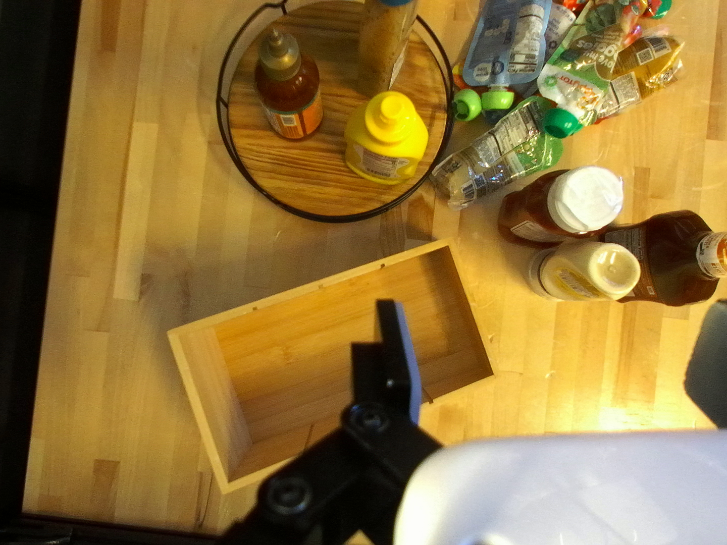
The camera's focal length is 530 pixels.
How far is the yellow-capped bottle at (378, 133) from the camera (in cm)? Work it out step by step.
Real size ≈ 6.9 cm
Edge pixels: (347, 123), (425, 149)
Size in pixels = √((425 - 347)² + (149 - 123)²) = 82 px
Distance from the camera = focal length × real size / size in pixels = 530 × 6.9 / 82 = 44.6 cm
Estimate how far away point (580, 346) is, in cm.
56.7
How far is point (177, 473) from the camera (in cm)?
57.3
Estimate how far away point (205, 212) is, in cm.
57.8
